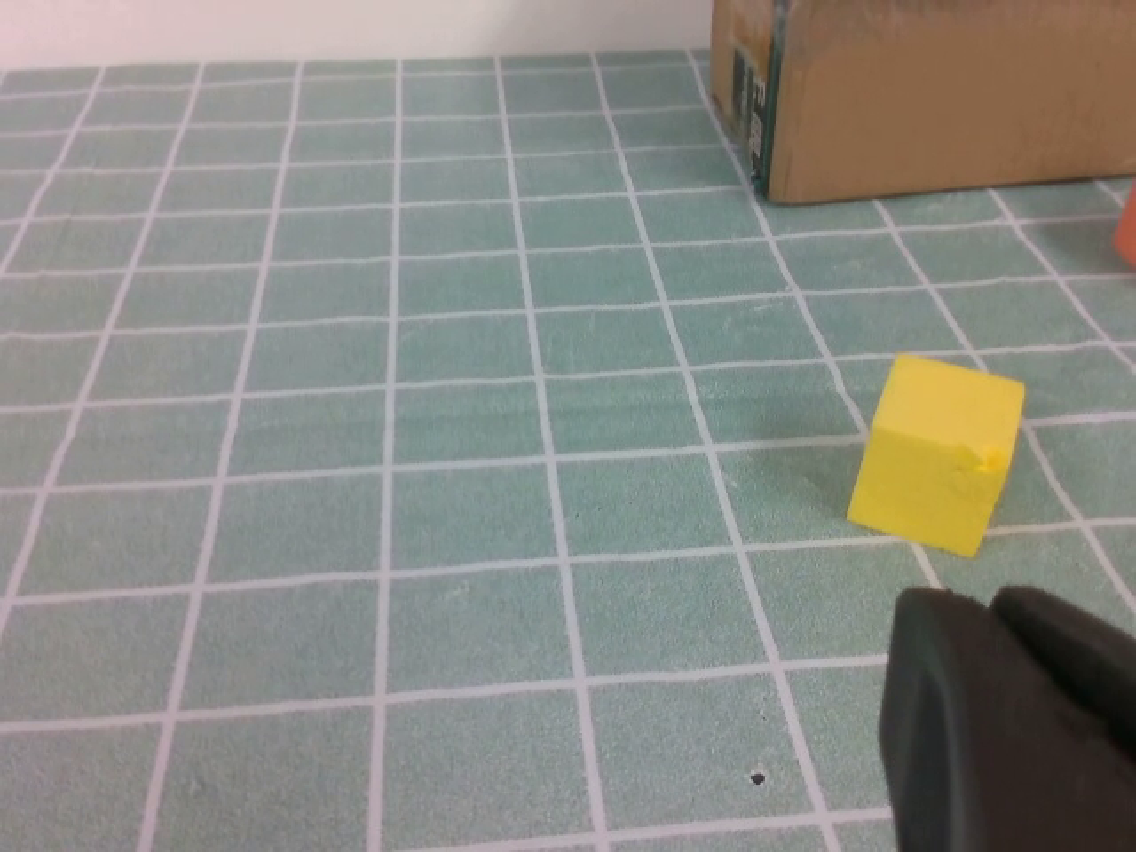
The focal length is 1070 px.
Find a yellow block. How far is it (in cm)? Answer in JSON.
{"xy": [938, 455], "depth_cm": 27.7}
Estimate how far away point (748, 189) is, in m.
0.447
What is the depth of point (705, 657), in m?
0.269
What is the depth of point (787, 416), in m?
0.337
